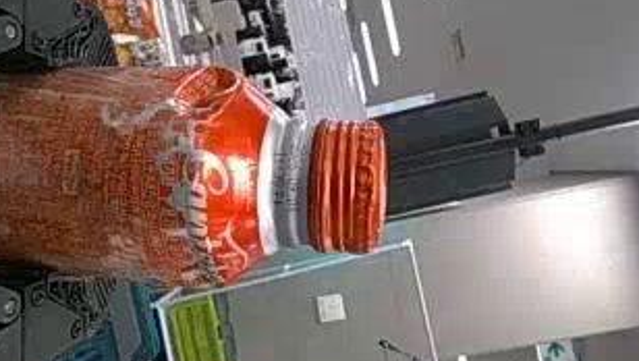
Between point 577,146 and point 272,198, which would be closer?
point 272,198

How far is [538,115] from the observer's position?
3.078 metres

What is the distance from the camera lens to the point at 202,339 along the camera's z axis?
190.3 cm

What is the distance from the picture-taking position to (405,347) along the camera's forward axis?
2.225 meters

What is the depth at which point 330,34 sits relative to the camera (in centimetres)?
145.9

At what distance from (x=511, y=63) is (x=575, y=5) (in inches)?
31.96

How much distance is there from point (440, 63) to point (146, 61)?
3.879 metres

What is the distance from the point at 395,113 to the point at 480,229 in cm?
91.1

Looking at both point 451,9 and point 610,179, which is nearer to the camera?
point 610,179

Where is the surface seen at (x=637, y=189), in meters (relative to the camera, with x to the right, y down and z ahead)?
(1.462, 0.041, 2.186)

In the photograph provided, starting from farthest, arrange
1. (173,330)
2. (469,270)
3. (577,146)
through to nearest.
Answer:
(577,146), (469,270), (173,330)

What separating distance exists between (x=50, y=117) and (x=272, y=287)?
2.166 metres

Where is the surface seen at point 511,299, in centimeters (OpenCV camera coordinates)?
(89.3, 55.9, 219.4)

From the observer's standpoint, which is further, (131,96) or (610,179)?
(610,179)

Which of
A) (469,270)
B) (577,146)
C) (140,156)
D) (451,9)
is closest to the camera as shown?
(140,156)

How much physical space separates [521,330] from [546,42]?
5.658 feet

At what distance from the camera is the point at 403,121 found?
1.542 metres

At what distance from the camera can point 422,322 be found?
222.2cm

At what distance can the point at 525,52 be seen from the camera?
306.9cm

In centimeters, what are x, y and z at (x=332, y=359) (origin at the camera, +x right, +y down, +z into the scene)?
(6.0, 87.4, 222.1)

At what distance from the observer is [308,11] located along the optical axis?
146.0cm

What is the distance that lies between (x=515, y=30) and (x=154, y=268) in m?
3.489

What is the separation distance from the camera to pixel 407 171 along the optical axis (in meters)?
1.440
